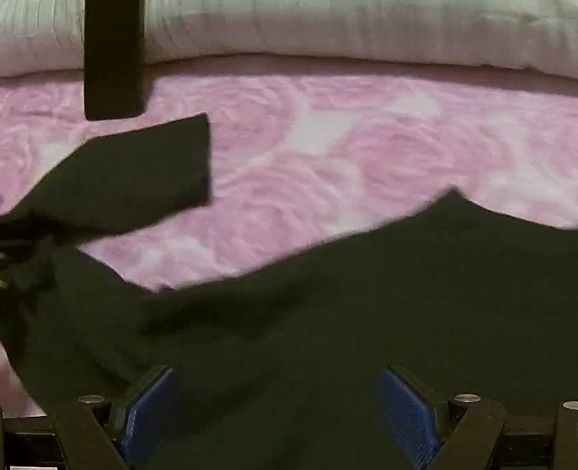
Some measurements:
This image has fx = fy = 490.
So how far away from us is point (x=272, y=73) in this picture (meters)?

0.451 meters or so.

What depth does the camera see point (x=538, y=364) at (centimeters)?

Close to 23.7 centimeters.

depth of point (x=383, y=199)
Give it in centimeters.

The depth is 33.6 centimeters.

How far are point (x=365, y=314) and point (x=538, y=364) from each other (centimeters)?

It's about 10.3 centimeters.

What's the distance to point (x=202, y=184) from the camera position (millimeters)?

I'd estimate 370 millimeters.

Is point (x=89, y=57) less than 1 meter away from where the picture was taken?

Yes

